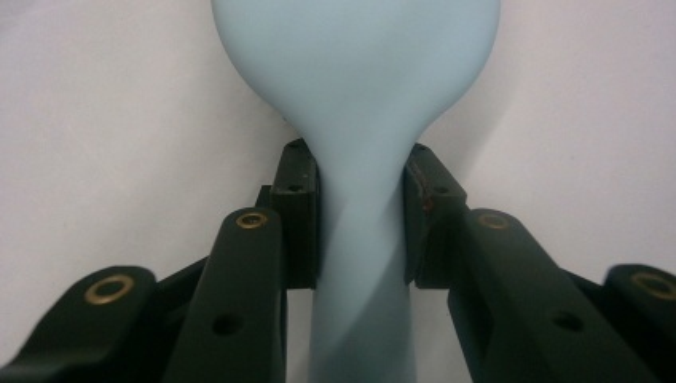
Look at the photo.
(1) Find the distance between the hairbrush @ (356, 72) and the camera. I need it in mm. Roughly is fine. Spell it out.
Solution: seventy-five millimetres
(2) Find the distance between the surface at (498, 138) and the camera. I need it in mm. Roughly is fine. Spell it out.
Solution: one hundred twenty millimetres
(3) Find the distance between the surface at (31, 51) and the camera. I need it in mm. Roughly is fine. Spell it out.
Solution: one hundred twenty-six millimetres
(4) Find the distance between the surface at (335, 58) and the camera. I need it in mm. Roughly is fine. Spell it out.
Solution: seventy-three millimetres
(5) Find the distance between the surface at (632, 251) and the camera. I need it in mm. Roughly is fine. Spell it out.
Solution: one hundred twelve millimetres
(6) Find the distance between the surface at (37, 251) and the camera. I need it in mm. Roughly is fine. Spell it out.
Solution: one hundred twelve millimetres
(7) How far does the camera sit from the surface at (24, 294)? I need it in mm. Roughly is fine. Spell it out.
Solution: one hundred ten millimetres
